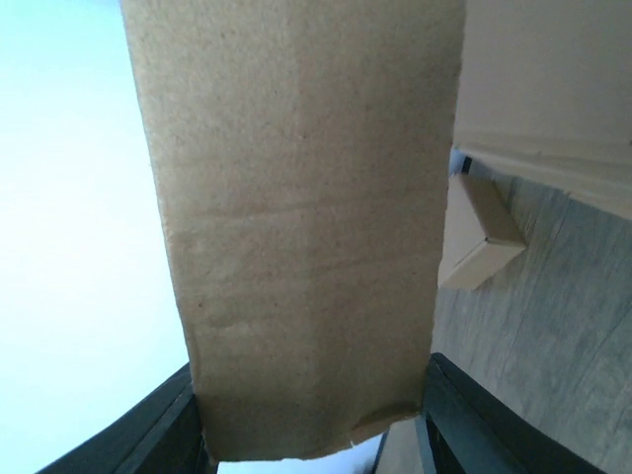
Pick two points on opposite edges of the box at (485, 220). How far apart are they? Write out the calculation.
Real size: about 13.6 cm
Opposite edges: (478, 286), (490, 182)
Size in the image = sqrt((490 - 478)^2 + (286 - 182)^2) = 105 px
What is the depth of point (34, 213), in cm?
41.3
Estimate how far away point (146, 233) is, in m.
0.464
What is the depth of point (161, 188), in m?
0.063
